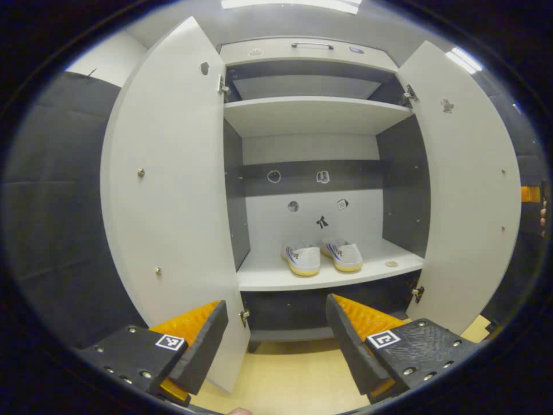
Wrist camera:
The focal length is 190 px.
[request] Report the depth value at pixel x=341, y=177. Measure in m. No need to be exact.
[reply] The estimated depth of pixel x=341, y=177 from the camera is 0.63 metres.
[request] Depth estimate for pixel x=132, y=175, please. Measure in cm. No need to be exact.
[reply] Relative to the camera, pixel x=132, y=175 sits at a depth of 12 centimetres.
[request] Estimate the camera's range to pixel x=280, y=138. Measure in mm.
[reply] In camera coordinates, pixel x=280, y=138 has a depth of 612 millimetres.
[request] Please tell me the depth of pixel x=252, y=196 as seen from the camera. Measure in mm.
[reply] The distance between the lens and pixel x=252, y=196 is 644 millimetres.
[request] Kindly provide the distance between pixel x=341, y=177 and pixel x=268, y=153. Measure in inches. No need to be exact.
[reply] A straight line from pixel x=341, y=177 to pixel x=268, y=153 would be 11 inches long.
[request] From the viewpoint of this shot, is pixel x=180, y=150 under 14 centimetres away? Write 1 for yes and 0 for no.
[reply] 0
